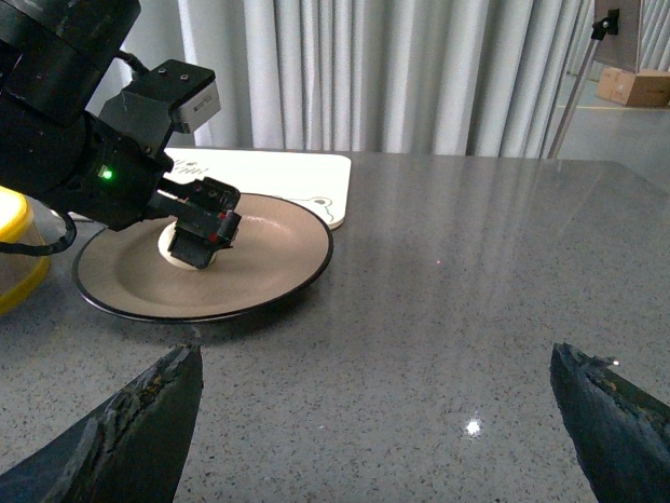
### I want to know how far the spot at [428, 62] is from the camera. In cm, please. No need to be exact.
74 cm

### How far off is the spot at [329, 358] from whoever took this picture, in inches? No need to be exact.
13 in

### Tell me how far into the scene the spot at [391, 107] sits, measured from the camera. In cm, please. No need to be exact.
77 cm

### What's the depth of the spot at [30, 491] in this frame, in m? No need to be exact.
0.06 m

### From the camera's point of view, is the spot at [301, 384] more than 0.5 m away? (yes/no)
No

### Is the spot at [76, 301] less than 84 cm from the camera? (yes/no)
Yes

